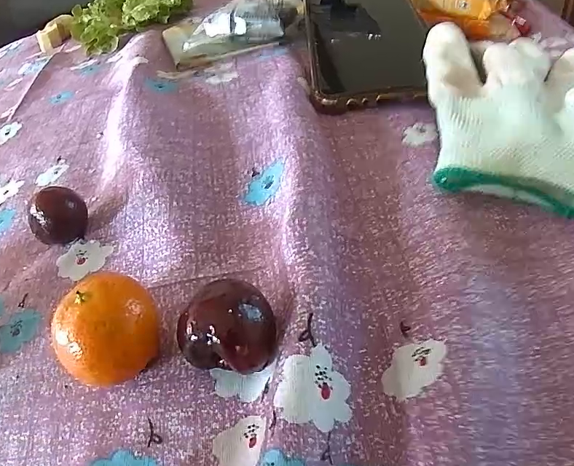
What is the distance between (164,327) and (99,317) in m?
0.028

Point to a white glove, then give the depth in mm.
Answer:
(516, 137), 156 mm

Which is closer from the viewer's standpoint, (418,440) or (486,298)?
(418,440)

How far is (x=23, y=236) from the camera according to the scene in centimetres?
19.9

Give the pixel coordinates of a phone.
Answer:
(370, 42)

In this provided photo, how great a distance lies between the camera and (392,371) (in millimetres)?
114

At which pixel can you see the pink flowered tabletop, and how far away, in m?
(428,297), 0.131 m

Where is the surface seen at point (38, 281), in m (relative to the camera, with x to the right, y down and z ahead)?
(-0.107, 0.014, 0.171)

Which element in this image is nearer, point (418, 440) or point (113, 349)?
point (418, 440)

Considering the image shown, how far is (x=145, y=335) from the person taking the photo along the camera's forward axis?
12.5 centimetres

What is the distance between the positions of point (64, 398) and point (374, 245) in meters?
0.118

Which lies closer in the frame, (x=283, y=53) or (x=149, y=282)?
(x=149, y=282)

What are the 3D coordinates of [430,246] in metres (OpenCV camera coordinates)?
(0.048, 0.004, 0.148)

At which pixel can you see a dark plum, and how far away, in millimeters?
(228, 326), 119 millimeters

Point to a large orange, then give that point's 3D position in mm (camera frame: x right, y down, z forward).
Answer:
[105, 328], at (-52, 24, 119)

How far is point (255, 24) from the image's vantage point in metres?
0.297

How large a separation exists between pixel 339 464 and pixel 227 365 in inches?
1.69

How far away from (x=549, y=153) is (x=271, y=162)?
114 mm

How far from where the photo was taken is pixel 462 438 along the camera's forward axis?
9.5 centimetres

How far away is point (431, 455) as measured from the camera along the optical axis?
0.307ft

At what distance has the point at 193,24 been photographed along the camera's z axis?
0.402 m

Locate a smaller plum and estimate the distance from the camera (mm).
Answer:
(58, 215), 174 mm

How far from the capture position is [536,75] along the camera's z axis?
0.583 ft
